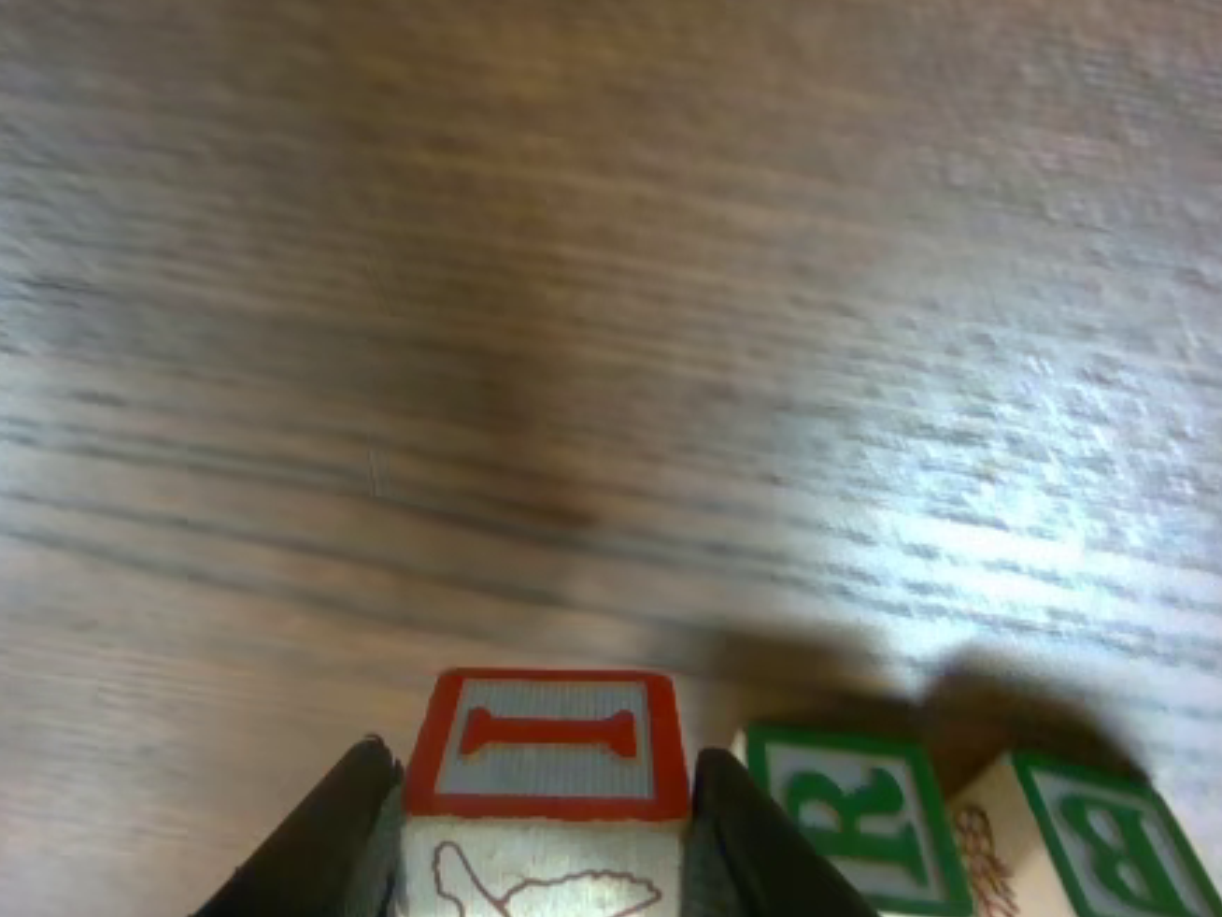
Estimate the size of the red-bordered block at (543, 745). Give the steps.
Physical size ≈ 2.7 cm
Endpoints: (419, 745), (679, 745)
Apparent size = 679 - 419 = 260 px
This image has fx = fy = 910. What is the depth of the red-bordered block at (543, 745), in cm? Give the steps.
Distance from the camera = focal length · physical size / apparent size = 910 · 2.7 / 260 = 9.4 cm
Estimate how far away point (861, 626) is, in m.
0.129
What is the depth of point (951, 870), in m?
0.125
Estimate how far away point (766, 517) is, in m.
0.118
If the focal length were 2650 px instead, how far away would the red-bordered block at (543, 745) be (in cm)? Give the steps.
Distance from the camera = focal length · physical size / apparent size = 2650 · 2.7 / 260 = 27.5 cm
